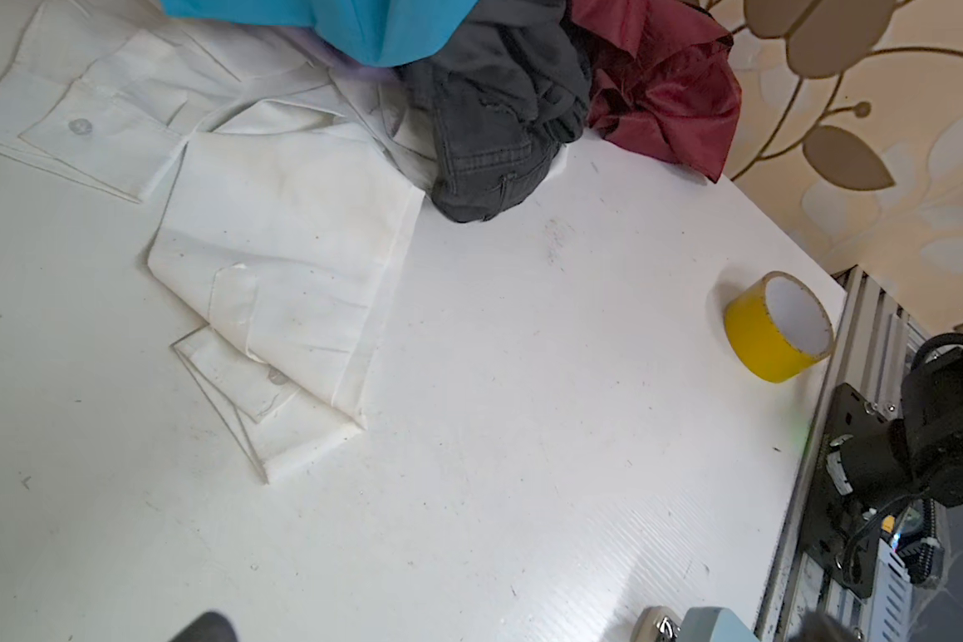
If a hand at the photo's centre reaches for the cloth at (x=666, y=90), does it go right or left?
Right
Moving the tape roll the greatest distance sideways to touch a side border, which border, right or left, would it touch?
Left
